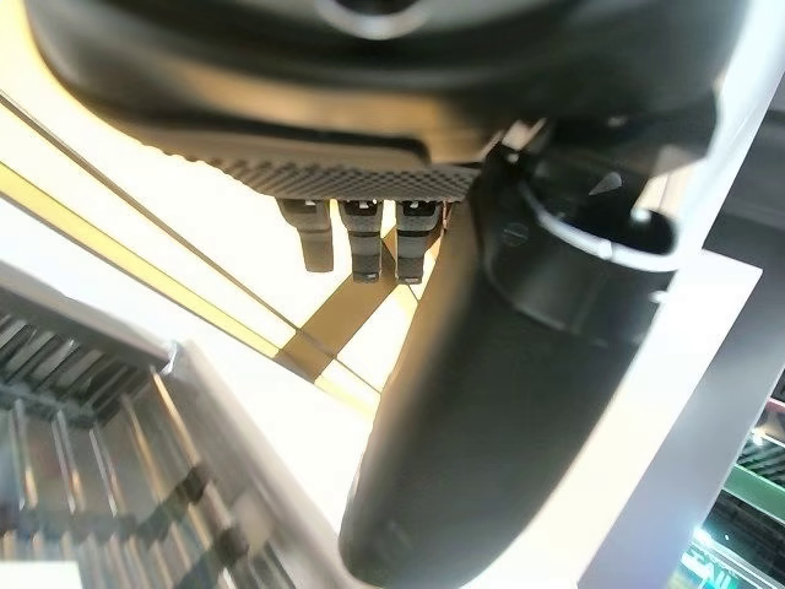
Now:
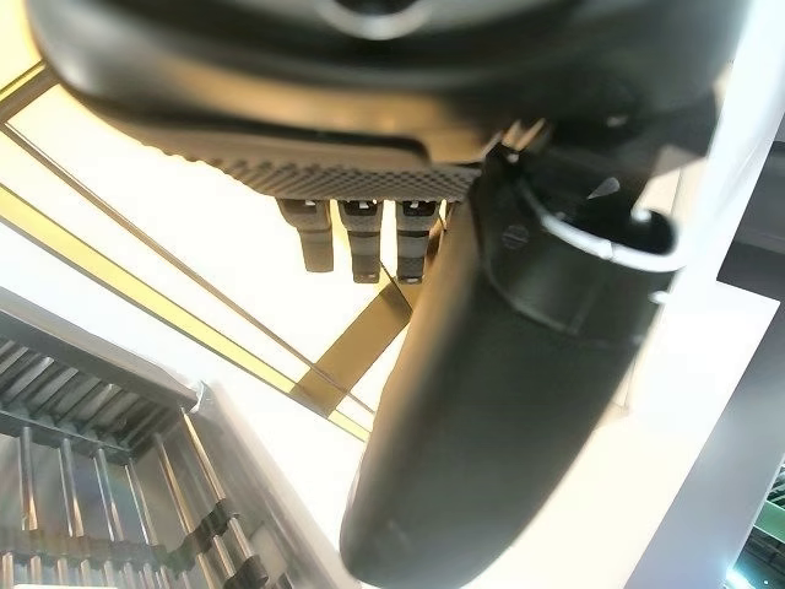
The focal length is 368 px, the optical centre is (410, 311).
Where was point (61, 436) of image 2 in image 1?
[13, 397]
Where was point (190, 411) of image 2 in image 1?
[162, 372]
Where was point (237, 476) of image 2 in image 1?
[215, 440]
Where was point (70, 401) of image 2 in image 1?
[21, 358]
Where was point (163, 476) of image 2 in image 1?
[132, 441]
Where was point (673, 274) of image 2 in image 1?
on the gripper
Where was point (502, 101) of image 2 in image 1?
on the gripper
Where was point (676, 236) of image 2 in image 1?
on the gripper
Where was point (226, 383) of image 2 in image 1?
[203, 344]
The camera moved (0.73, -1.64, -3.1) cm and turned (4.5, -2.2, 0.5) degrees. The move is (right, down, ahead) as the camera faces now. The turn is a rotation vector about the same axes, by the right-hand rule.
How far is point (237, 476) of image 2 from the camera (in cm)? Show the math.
In image 1: (215, 440)
Lens distortion: small
With the camera's turn undone = (215, 440) rotated by (-4.5, 2.2, -0.5) degrees = (228, 472)
Shift in x = 228 - 237 = -9 px, too small to triangulate
Depth by eye: about 34.3 cm
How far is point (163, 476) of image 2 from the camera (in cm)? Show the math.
In image 1: (132, 441)
Lens distortion: small
With the camera's turn undone = (132, 441) rotated by (-4.5, 2.2, -0.5) degrees = (147, 473)
Shift in x = 147 - 163 = -16 px
Pixels from centre = 147 - 410 = -263 px
Depth = (focal length * move right - pixels from centre * move ahead) / shift = (368 * 0.73 - (-263) * (-3.1)) / (-16) = (268.64 - 815.3) / (-16) = -546.66 / (-16) = 34.2 cm
